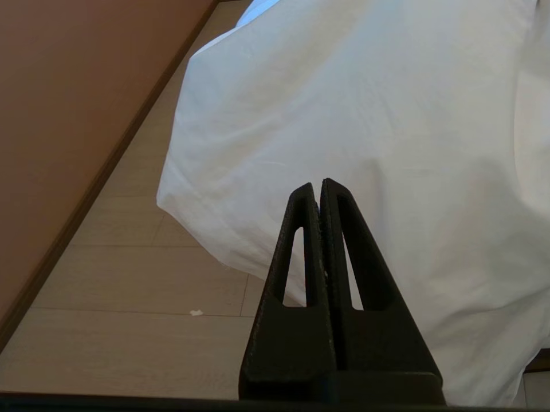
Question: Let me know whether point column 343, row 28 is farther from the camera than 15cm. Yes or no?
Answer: Yes

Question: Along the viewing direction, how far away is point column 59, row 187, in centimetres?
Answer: ~106.1cm

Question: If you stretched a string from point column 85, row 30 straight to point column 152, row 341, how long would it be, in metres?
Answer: ~0.962m

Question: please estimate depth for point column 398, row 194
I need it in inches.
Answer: ~11.0in

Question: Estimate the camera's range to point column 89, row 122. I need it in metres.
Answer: ~1.182m

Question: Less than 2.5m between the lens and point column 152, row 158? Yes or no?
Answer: Yes

